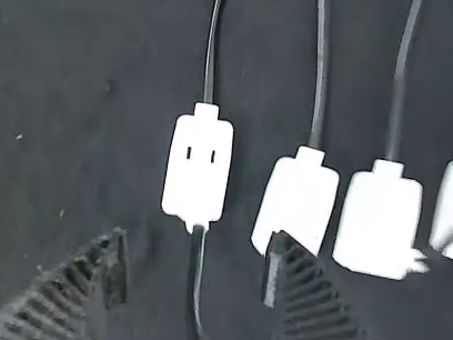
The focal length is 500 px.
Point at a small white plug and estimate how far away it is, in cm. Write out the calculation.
Location: (383, 201)
Edges: (377, 274), (399, 163)
Apparent span = sqrt((399 - 377)**2 + (274 - 163)**2) = 113 px
Actual span ~ 5.9 cm
Distance from the camera = focal length * actual span / apparent span = 500 * 5.9 / 113 = 26.1 cm
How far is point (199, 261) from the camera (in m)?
0.264
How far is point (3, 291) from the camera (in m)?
0.271
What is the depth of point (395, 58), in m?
0.253
